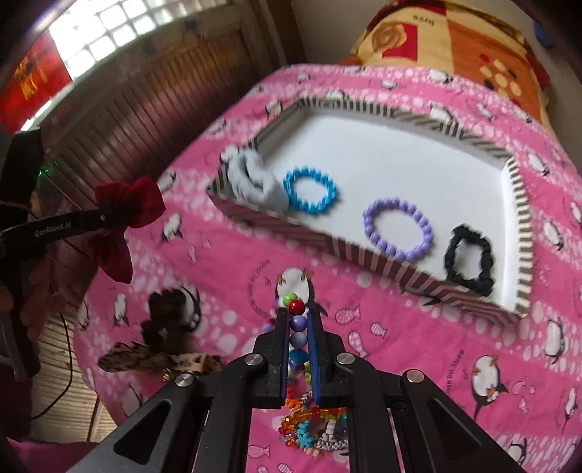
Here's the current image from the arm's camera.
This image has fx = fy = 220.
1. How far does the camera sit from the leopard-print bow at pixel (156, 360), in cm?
16.6 cm
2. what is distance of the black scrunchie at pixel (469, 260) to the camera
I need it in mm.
158 mm
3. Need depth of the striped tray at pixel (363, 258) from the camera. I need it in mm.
165 mm
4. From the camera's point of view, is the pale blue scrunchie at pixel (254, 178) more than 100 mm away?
Yes
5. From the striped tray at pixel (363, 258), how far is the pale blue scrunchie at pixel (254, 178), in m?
0.124 m
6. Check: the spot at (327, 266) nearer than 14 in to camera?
Yes
